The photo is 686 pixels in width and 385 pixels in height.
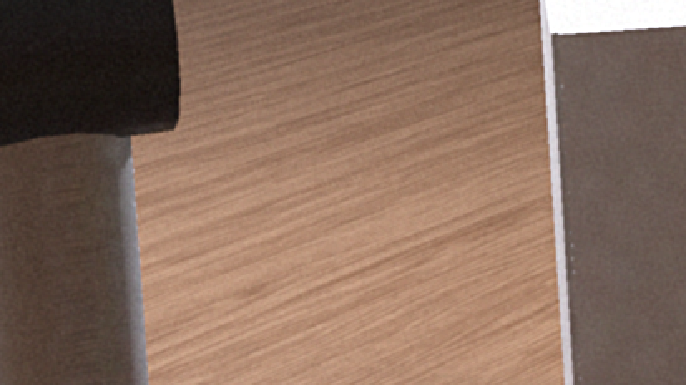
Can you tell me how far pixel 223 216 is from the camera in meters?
2.75

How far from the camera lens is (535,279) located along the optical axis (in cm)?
239.9

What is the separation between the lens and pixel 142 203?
112.01 inches

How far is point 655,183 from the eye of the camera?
1118 mm

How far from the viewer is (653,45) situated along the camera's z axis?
1.10 meters

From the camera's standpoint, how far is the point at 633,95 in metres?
1.11

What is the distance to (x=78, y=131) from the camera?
34.22 inches

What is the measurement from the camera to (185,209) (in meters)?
2.80

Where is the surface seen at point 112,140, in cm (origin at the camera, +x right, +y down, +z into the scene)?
(-8.8, -2.0, 88.5)

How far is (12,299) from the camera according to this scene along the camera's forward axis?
2.967 feet
